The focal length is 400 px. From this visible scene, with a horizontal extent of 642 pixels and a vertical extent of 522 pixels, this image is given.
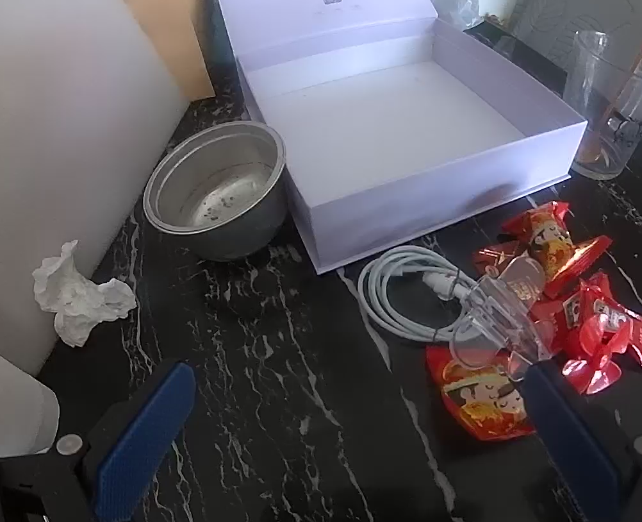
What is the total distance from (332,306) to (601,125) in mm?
240

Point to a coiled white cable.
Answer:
(412,290)

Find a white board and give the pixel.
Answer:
(2, 117)

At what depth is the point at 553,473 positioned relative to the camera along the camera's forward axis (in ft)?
0.520

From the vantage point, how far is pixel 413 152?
0.306 meters

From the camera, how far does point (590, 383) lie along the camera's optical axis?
0.560 ft

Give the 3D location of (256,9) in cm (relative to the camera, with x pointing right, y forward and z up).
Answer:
(-7.0, 33.2, 24.8)

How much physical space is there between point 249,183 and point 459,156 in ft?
0.556

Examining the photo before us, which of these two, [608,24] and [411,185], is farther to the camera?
[608,24]

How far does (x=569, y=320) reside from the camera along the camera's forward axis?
19.5 cm

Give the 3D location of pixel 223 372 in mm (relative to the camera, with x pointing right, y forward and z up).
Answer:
(-57, 219, -65)

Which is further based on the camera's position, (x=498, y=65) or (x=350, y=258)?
(x=498, y=65)

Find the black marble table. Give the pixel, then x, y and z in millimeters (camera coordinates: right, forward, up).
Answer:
[277, 408], at (-25, 204, -80)

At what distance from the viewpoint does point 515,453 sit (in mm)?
170

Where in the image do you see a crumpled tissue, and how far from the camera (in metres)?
(77,297), 0.225 metres

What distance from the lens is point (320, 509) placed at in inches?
6.65

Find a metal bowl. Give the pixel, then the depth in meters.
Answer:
[220,189], 0.292 meters

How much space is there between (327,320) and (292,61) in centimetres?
26.2

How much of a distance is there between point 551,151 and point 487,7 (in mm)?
564

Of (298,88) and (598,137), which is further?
(298,88)

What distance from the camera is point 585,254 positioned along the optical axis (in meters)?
0.196

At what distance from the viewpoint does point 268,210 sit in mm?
228
